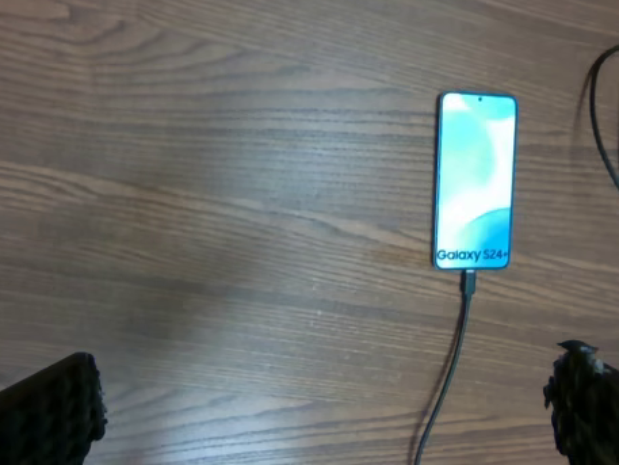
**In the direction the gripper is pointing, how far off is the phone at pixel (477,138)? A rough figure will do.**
roughly 315 millimetres

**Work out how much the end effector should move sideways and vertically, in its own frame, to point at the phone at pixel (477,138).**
right: 146 millimetres; down: 34 millimetres

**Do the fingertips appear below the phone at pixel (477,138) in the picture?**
yes

